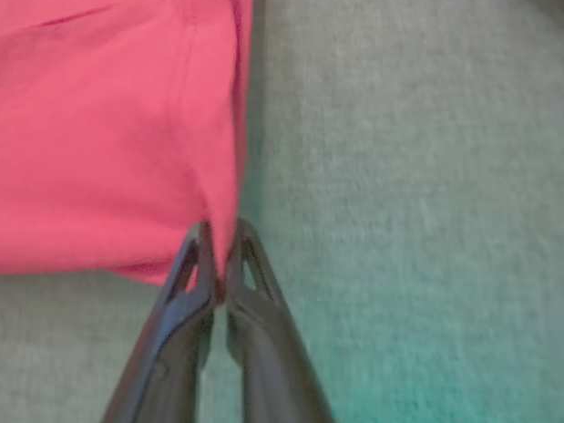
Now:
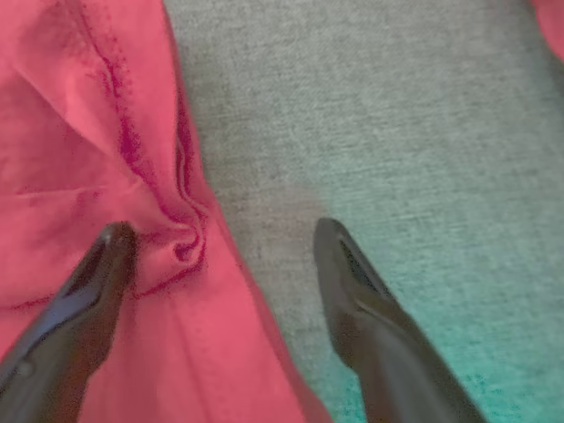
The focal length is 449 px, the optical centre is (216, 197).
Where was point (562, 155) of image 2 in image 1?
out of view
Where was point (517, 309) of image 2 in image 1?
[410, 56]
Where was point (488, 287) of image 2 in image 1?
[393, 44]
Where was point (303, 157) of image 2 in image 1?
out of view
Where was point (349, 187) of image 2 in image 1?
out of view
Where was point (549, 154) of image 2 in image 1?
out of view
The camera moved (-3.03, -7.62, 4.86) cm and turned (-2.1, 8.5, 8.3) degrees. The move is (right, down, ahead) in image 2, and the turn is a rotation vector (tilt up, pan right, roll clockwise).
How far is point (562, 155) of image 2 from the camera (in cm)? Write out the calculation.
In image 1: out of view, so can't triangulate
Estimated depth ~ 9.9 cm
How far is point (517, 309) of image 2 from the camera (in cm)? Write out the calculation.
In image 1: (410, 56)
Lens distortion: small
With the camera's turn undone = (410, 56) rotated by (2.1, -8.5, -8.3) degrees = (315, 24)
Shift in y = 24 - 309 = -285 px
Pixels from centre = 24 - 197 = -173 px
Depth = (focal length * move down - pixels from centre * move ahead) / shift = (449 * (-7.62) - (-173) * 4.86) / (-285) = (-3421.38 - (-840.78)) / (-285) = -2580.6 / (-285) = 9.1 cm
